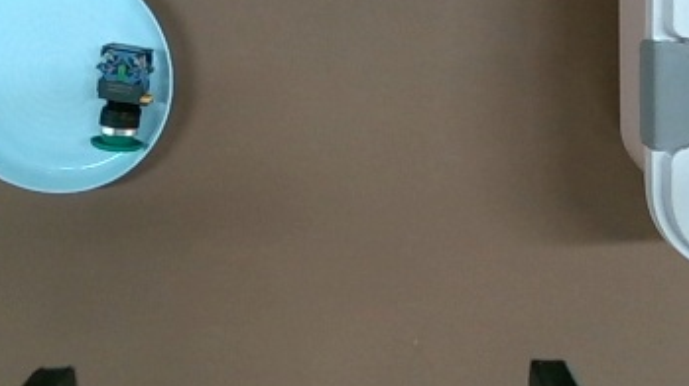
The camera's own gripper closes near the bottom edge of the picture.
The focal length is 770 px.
Question: Which direction, up or down in its own view, must the hand go to point right at the switch?
Answer: Up

Question: if the hand moves 20cm straight ahead, does it still fall short of the switch
Answer: Yes

Question: Lateral offset direction of the switch relative to the TCP: left or right?
Answer: Left

